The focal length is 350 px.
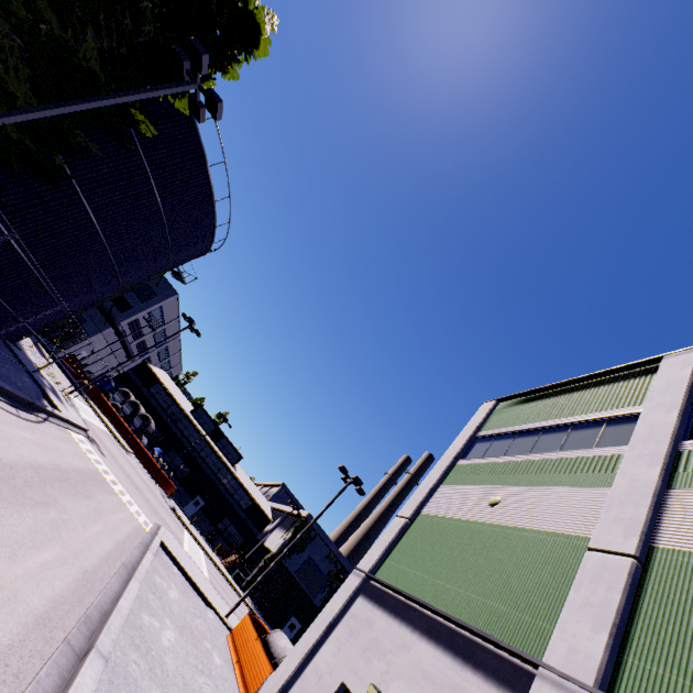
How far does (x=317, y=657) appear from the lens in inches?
423

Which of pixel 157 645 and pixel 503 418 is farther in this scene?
pixel 503 418

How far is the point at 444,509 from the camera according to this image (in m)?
12.8

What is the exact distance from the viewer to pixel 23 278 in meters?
15.5

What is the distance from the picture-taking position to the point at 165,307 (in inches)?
1905

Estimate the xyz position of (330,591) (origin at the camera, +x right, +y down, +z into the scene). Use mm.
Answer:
(-1932, 29787, 42887)

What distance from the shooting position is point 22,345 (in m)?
21.6

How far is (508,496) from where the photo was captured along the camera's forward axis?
11004mm

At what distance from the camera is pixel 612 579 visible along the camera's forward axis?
666 cm

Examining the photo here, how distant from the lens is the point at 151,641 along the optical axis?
930cm

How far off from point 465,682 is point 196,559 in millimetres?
25638

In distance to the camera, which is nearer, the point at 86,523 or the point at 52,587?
the point at 52,587

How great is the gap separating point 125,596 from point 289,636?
4156cm

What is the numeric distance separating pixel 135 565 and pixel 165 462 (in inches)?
1624

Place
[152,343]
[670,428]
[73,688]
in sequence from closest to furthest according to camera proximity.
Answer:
[73,688], [670,428], [152,343]

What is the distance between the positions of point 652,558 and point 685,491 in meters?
1.74

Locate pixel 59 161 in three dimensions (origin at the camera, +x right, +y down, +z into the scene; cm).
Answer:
(-1088, -703, 1332)

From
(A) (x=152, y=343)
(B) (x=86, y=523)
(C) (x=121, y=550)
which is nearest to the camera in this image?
(B) (x=86, y=523)

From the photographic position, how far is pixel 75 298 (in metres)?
18.7

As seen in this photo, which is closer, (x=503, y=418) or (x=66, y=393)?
(x=503, y=418)

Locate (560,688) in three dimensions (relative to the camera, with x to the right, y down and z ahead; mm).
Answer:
(3496, 5582, 5775)

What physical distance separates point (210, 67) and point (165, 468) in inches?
1688

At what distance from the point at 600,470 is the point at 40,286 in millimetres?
23021
